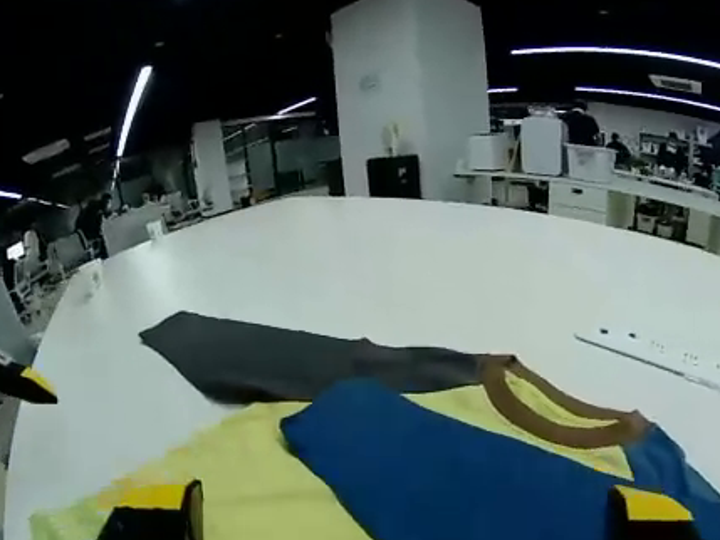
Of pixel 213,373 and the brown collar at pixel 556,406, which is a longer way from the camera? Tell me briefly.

That's pixel 213,373.

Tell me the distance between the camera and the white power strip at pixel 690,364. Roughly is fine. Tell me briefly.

Its depth is about 0.22 metres.

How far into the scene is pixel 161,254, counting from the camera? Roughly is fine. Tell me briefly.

0.97 metres.

